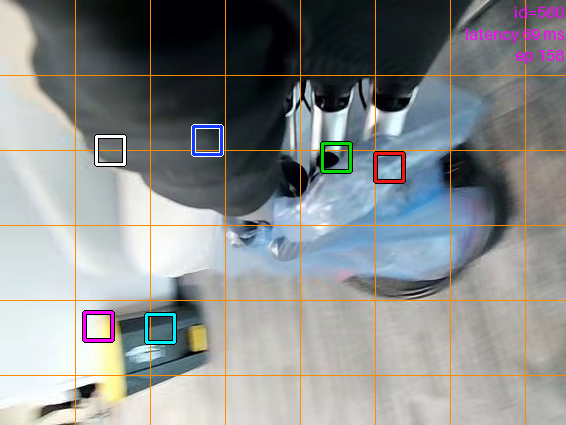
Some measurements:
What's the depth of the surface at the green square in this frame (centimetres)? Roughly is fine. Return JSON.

{"value_cm": 13}

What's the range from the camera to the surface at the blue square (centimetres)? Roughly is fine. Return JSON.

{"value_cm": 6}

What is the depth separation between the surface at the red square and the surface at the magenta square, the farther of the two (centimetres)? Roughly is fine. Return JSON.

{"value_cm": 111}

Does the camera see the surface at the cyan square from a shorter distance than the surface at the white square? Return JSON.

{"value": false}

